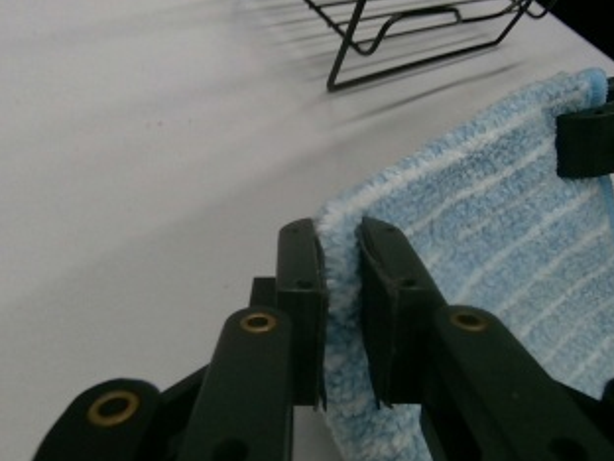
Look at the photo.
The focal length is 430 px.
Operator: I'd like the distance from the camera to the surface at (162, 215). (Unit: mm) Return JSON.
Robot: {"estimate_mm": 181}
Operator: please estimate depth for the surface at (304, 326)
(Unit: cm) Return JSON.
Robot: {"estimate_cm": 8}
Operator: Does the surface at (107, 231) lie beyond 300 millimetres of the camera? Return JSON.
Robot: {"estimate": false}
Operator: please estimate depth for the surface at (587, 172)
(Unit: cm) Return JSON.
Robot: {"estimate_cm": 14}
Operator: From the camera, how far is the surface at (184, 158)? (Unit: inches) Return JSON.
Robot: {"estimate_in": 8}
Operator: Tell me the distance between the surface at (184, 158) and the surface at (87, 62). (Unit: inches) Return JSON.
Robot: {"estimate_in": 3}
